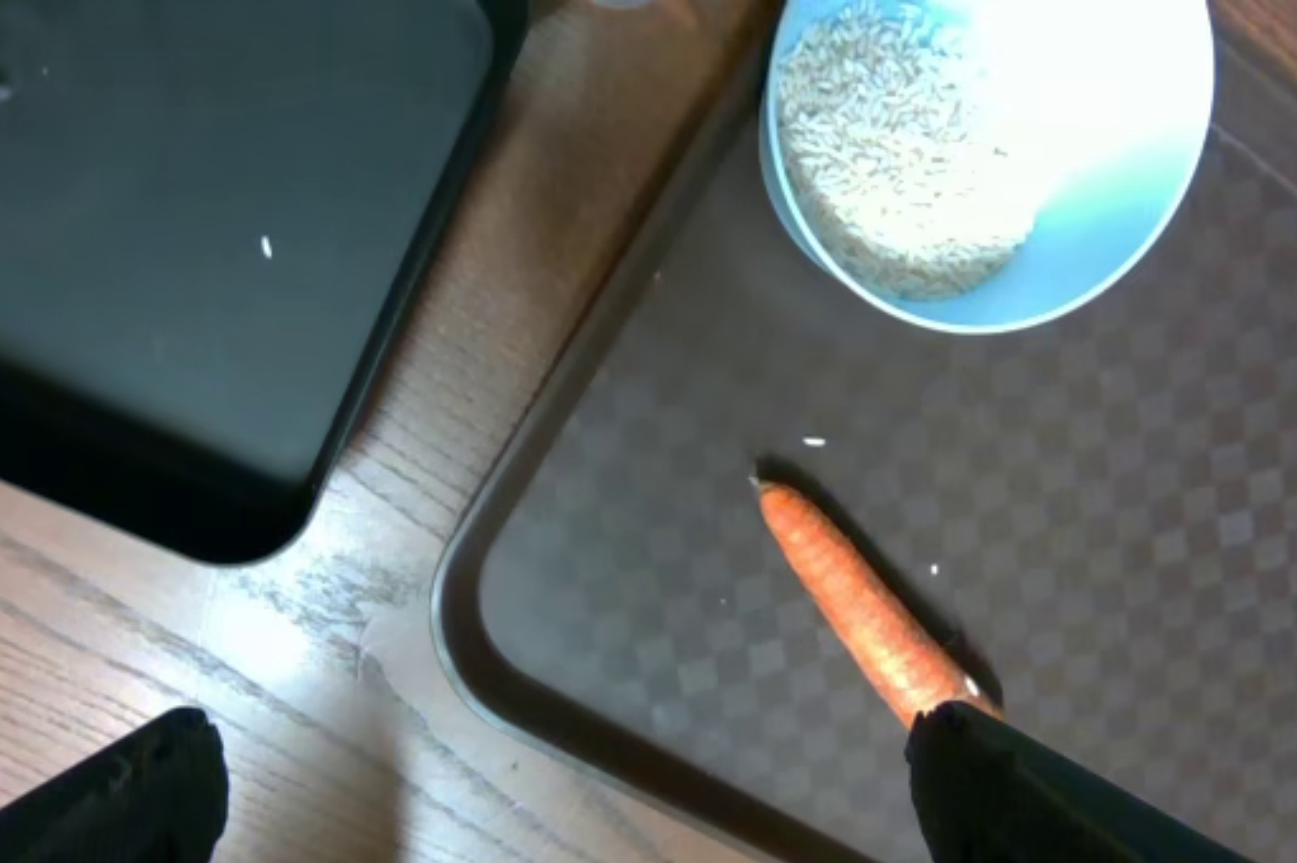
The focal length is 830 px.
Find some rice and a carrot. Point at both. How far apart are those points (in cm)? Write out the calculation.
Rice: pixel (920, 204), depth ≈ 24.4 cm
Carrot: pixel (920, 681), depth ≈ 26.5 cm
Gap across the image ≈ 14.8 cm
Depth gap = 26.5 - 24.4 = 2.1 cm
Total distance = sqrt(gap across the image^2 + depth gap^2) = sqrt(14.8^2 + 2.1^2) = 14.9 cm
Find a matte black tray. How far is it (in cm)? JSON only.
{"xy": [102, 201], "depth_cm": 24.5}
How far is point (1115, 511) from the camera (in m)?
0.28
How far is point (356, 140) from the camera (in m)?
0.25
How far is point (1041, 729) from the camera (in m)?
0.30
